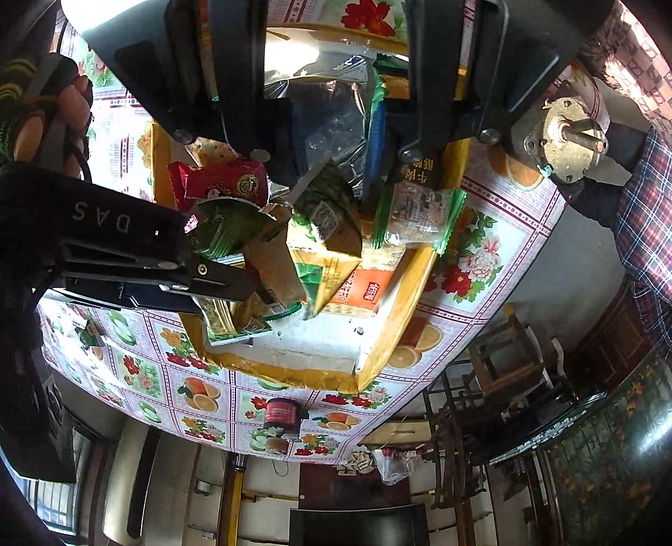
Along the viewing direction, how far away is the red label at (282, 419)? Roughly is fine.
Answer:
33 cm.
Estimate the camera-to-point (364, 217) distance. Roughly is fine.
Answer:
13 cm.
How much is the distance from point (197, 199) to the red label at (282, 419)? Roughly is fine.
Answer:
32 cm.
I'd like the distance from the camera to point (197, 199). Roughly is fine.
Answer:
14 cm.
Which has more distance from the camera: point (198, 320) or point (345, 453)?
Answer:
Point (345, 453).
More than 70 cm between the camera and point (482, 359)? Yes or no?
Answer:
Yes.
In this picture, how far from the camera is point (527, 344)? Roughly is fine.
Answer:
108 cm.
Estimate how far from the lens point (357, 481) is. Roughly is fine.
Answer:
176 cm.
